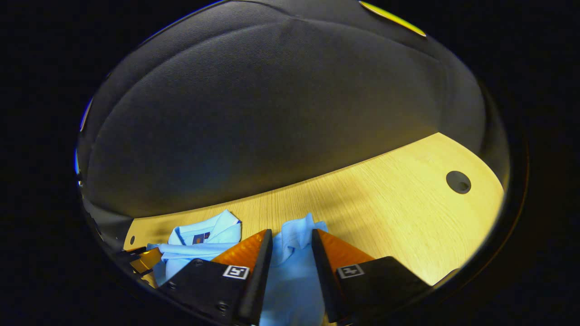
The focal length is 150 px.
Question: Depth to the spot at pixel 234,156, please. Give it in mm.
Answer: 157 mm

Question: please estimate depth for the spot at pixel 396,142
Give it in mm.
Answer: 190 mm

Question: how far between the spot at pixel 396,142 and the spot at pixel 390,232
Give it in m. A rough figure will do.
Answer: 0.17 m

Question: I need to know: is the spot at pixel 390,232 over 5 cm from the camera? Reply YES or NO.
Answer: YES

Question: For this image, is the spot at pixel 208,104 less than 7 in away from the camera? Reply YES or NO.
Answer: YES

